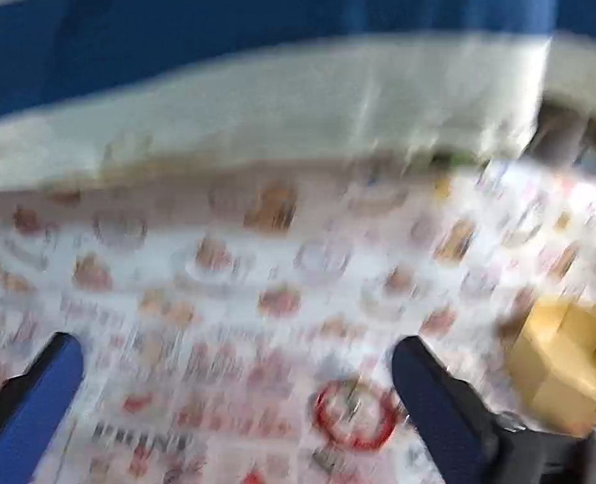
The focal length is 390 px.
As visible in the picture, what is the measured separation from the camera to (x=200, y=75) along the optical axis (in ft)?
0.456

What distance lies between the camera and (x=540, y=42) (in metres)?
0.126

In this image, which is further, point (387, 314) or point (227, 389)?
point (387, 314)

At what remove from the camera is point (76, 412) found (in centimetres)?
17.5

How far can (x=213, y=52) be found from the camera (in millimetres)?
135

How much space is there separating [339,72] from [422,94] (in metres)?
0.032

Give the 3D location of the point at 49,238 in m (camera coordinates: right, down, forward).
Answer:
(-0.164, -0.001, 0.222)

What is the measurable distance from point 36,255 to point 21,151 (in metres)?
0.101

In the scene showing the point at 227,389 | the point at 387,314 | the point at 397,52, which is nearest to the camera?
the point at 397,52

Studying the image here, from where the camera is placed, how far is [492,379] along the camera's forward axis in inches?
10.08

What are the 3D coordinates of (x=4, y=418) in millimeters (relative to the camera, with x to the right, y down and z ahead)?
(-58, 38, 57)

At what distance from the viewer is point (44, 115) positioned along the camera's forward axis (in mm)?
152

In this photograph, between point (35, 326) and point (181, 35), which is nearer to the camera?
point (181, 35)

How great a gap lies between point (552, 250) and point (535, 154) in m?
0.080

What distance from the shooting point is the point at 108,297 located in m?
0.249

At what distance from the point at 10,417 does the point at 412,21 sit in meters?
0.164

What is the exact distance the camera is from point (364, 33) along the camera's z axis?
122 mm

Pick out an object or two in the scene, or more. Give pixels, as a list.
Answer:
- red ring-shaped bracelet (355,414)
- box (573,368)
